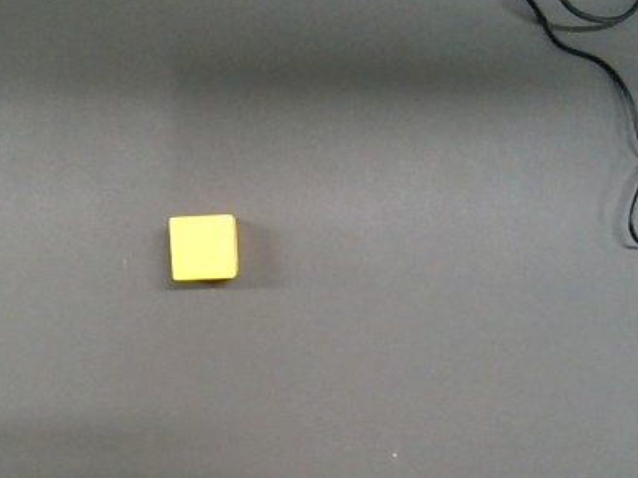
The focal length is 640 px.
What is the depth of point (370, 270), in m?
0.544
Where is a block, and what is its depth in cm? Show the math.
Position in the image: (205, 256)
Edge pixels: (170, 249), (237, 246)
Size in pixels = √((237 − 170)² + (249 − 246)²) = 67 px
True size ≈ 5.3 cm
Distance from the camera = focal length × true size ÷ size in pixels = 640 × 5.3 ÷ 67 = 50.6 cm
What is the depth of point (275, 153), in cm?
53.4
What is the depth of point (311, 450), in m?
0.566
